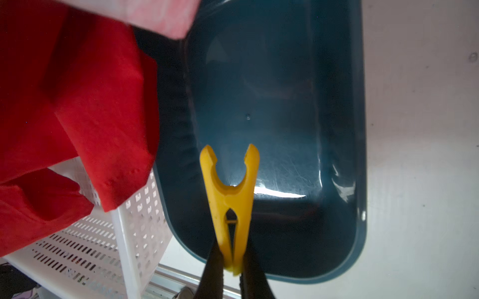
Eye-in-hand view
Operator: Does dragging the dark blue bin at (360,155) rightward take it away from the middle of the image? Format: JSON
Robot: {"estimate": "yes"}
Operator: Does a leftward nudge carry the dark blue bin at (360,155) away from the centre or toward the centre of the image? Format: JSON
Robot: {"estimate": "toward the centre"}
